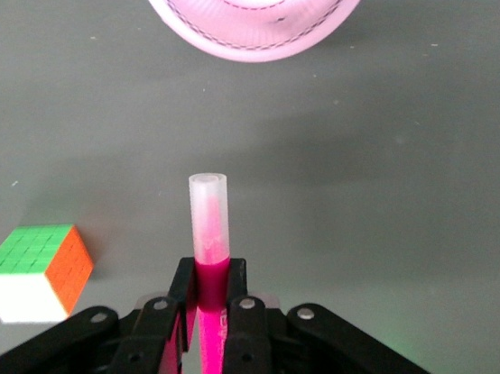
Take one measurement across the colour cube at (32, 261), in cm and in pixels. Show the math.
Real size ≈ 8.5 cm
Opposite edges: (32, 226), (32, 322)
Size in pixels = 322 - 226 = 96 px
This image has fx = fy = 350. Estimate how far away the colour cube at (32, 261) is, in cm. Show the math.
Depth = focal length * real size / size in pixels = 350 * 8.5 / 96 = 31.0 cm
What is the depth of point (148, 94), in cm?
25.5
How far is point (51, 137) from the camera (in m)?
0.28
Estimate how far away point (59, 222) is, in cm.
32.8
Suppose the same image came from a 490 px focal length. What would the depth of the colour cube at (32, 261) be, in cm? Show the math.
Depth = focal length * real size / size in pixels = 490 * 8.5 / 96 = 43.4 cm
